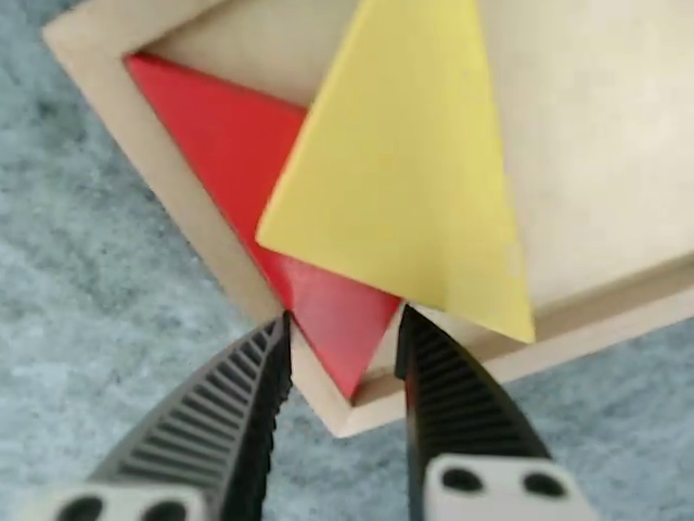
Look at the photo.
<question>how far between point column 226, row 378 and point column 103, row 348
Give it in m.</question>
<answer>0.053m</answer>
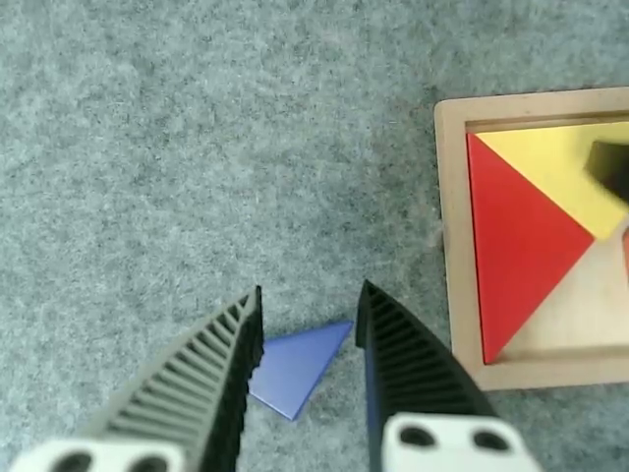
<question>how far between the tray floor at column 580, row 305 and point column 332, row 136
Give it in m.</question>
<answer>0.120m</answer>
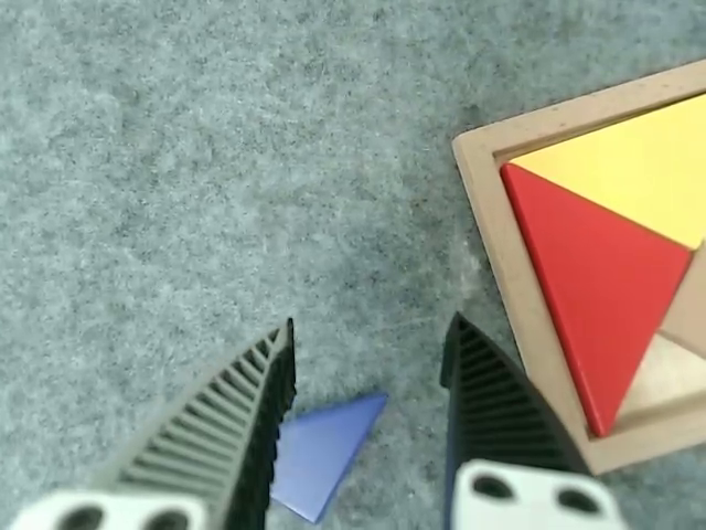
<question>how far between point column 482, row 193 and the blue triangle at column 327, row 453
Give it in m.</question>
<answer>0.103m</answer>
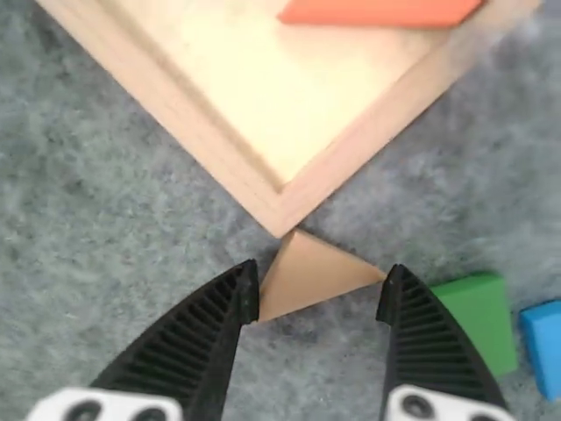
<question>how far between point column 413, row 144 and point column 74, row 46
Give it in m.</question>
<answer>0.102m</answer>
